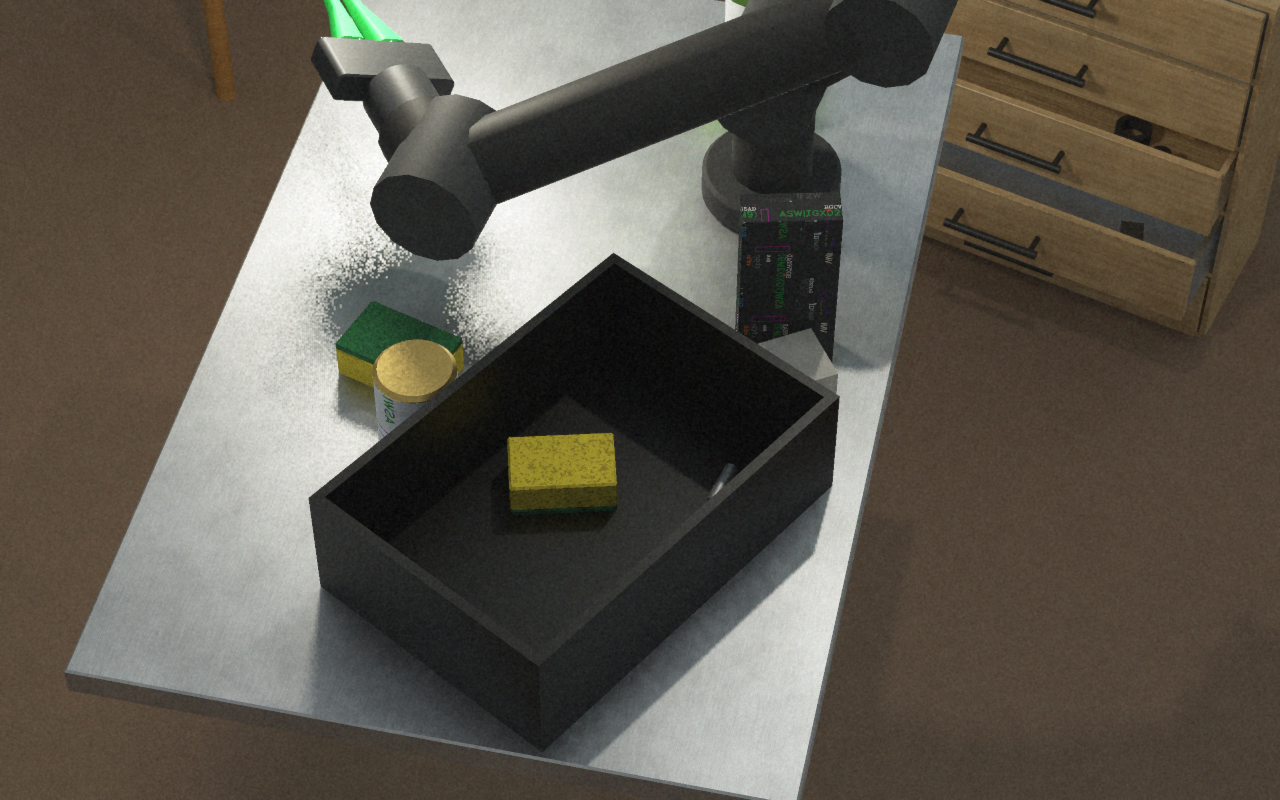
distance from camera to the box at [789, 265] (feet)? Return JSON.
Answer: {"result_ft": 8.2}
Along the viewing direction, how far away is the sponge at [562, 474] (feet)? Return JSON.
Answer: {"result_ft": 8.1}
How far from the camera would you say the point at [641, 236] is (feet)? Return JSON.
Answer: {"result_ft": 8.9}
